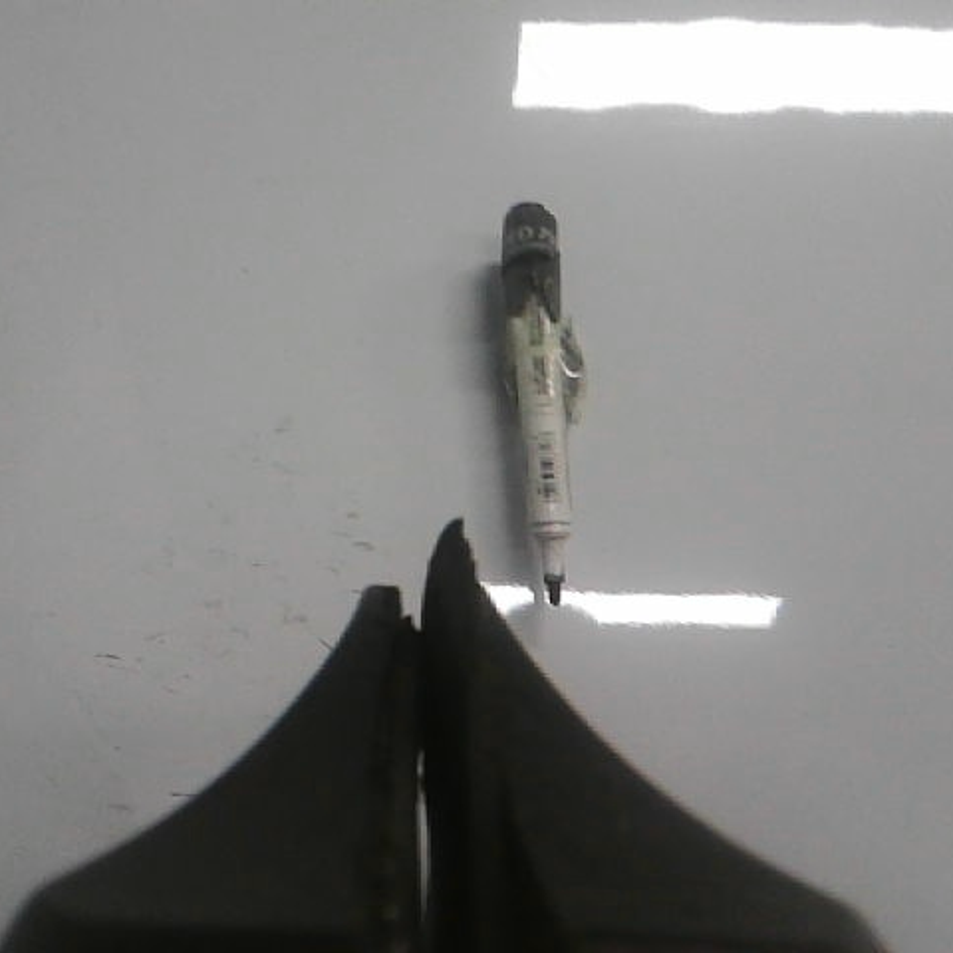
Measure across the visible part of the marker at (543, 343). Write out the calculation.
Actual size ~ 13.4 cm
Endpoints: (534, 202), (561, 592)
Apparent size = sqrt((561 - 534)**2 + (592 - 202)**2) = 391 px
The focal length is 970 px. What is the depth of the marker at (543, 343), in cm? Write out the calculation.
Distance from the camera = focal length * actual size / apparent size = 970 * 13.4 / 391 = 33.2 cm
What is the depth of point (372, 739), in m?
0.085
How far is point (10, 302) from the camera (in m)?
0.352
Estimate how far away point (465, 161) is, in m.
0.369
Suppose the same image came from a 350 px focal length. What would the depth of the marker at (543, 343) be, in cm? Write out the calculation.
Distance from the camera = focal length * actual size / apparent size = 350 * 13.4 / 391 = 12.0 cm
